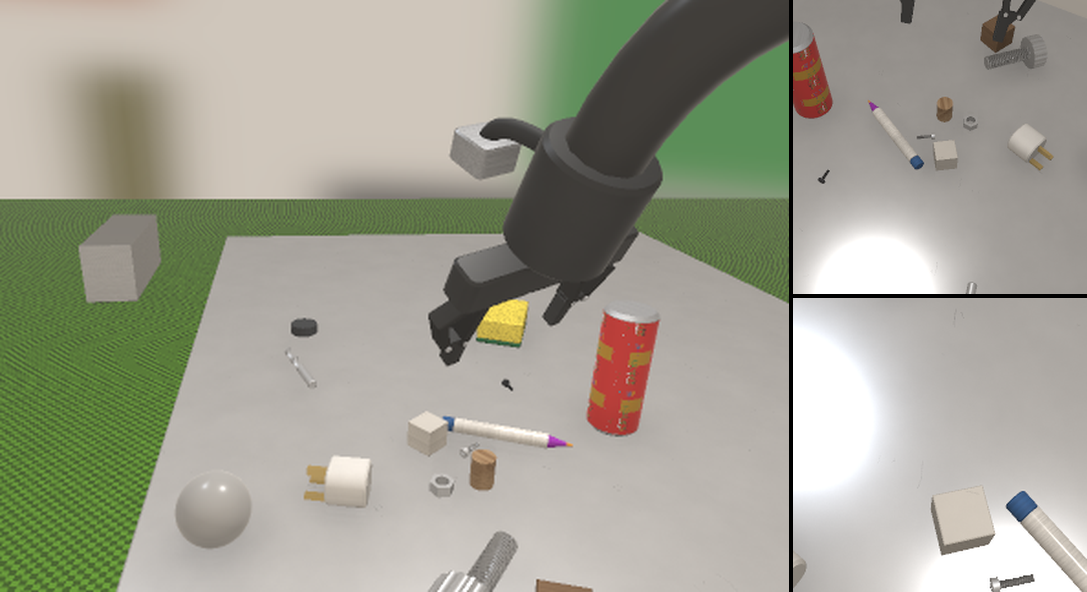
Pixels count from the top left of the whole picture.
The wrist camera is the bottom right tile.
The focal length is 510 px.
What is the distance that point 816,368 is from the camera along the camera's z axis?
1.074 feet

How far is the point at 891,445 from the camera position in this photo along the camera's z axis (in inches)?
12.18

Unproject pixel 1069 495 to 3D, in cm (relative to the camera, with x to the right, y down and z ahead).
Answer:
(7.8, 3.0, 30.2)

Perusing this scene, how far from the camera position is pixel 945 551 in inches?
10.86

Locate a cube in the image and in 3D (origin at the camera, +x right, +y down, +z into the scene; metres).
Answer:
(962,519), at (0.012, 0.039, 0.265)

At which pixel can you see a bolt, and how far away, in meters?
(1009, 583), 0.273 meters

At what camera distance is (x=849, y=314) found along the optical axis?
345mm

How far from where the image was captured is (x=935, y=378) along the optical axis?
1.080ft

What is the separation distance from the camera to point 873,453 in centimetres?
30.7

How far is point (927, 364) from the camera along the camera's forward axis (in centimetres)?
33.3

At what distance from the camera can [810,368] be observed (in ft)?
1.073

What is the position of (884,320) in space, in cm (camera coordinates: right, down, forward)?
(-3.6, -8.1, 34.4)
